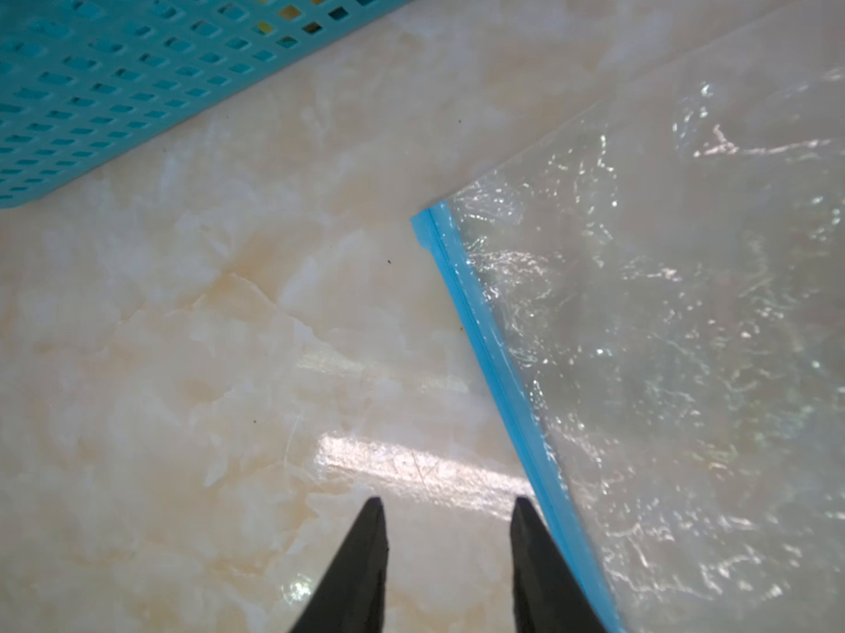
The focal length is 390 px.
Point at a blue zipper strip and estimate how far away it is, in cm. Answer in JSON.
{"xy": [434, 225], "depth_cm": 14.5}
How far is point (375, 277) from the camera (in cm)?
15.3
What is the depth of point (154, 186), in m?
0.180
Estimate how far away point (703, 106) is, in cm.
11.9
